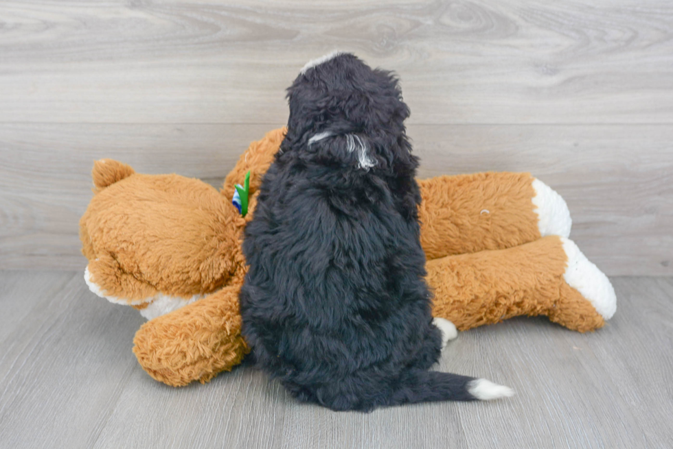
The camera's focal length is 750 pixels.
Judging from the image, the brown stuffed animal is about 46.1 cm long.
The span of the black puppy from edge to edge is 13.7 cm.
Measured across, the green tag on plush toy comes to 1.3 cm.
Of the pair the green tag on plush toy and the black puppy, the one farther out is the green tag on plush toy.
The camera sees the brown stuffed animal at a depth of 66.5 cm.
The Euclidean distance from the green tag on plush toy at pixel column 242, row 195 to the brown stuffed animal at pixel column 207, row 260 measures 7.4 cm.
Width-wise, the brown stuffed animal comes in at 21.8 cm.
